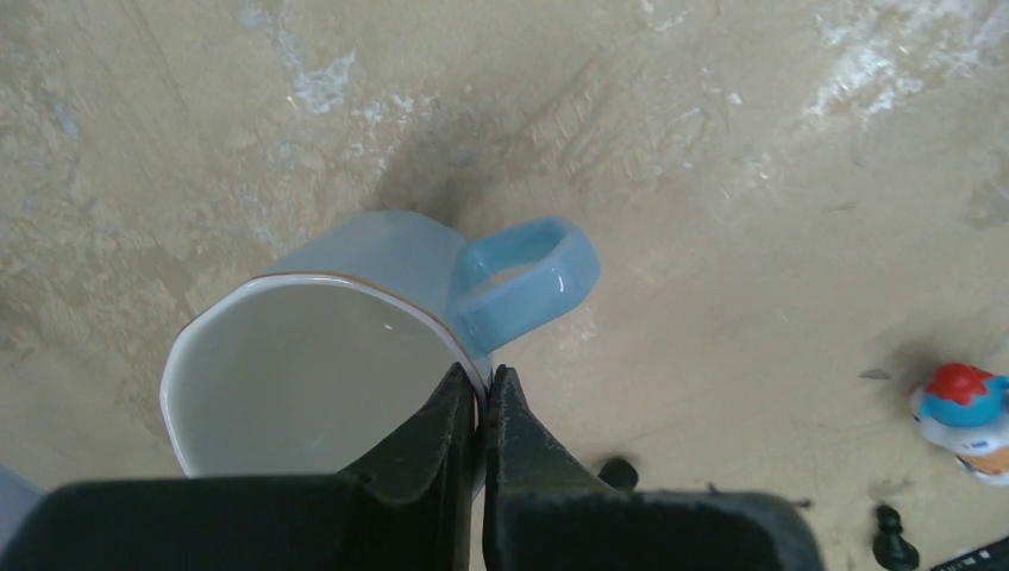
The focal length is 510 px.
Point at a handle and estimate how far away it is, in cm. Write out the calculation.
Position in the image: (544, 300)
Edge pixels: (458, 309), (588, 241)
Size in pixels = sqrt((588 - 458)^2 + (309 - 241)^2) = 147 px
Actual size: about 3.8 cm
Distance from the camera = focal length * actual size / size in pixels = 510 * 3.8 / 147 = 13.2 cm
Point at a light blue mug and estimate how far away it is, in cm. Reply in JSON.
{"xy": [317, 356], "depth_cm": 16.9}
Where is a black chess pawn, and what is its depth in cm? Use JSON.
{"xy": [618, 472], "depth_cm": 27.1}
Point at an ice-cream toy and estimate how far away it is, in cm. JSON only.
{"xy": [958, 403], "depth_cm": 21.3}
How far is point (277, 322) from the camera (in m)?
0.155
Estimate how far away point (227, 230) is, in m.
0.246
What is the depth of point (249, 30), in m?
0.208
